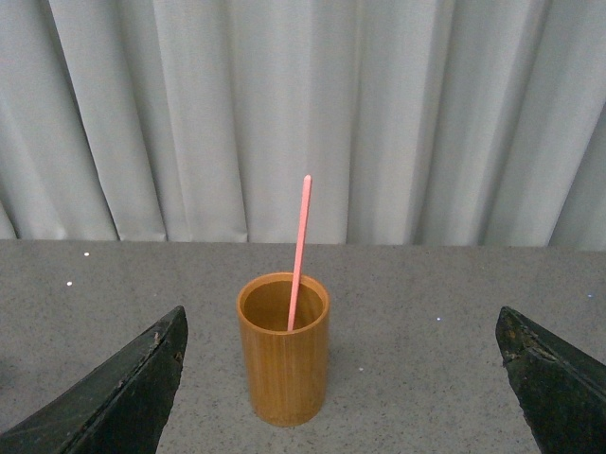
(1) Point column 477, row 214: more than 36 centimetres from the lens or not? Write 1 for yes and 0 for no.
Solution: 1
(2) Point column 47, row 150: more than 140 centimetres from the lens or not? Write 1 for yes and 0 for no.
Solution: 0
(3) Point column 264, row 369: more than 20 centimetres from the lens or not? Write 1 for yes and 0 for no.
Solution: 1
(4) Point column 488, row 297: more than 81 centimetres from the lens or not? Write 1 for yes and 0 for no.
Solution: 0
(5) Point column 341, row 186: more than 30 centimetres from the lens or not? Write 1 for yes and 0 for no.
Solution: 1
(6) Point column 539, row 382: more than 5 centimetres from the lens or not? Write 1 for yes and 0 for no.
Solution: 1
